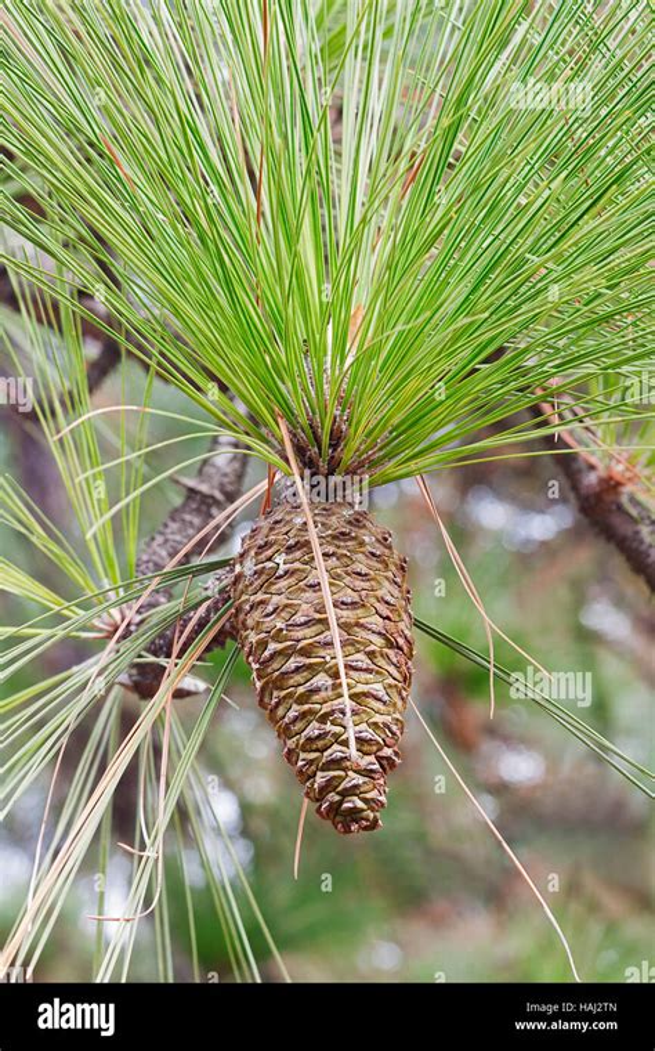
longest extent of the small immature cone near (311, 656) = 0.105 meters
the small immature cone near (311, 656) real width = 0.052 meters
distance camera to the small immature cone near (311, 656) = 0.499 meters
